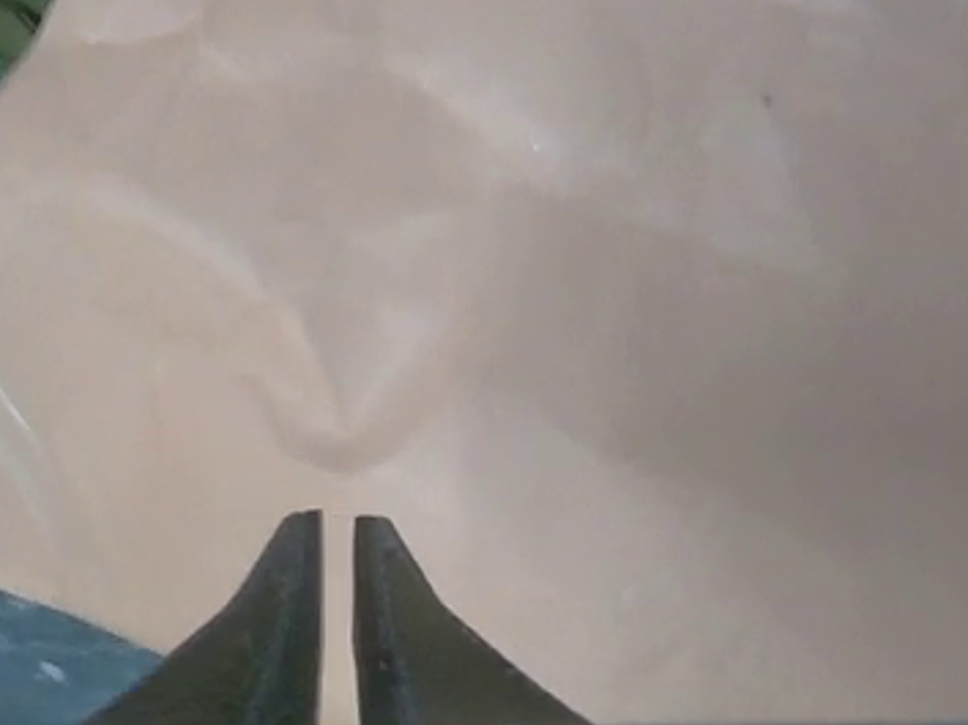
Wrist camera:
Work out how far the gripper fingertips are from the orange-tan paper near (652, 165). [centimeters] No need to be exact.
It measures 9 cm.
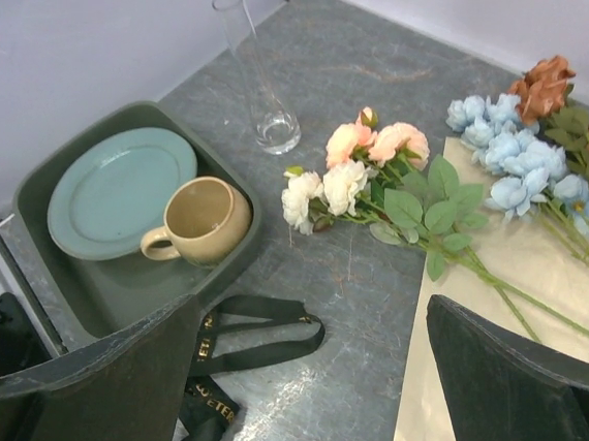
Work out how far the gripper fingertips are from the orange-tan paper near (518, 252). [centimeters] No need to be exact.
It measures 38 cm.
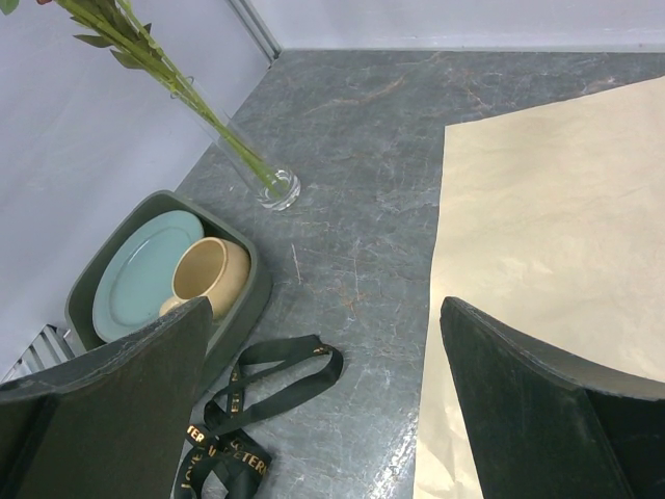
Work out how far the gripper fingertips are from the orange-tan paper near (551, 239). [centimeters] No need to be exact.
It measures 33 cm.
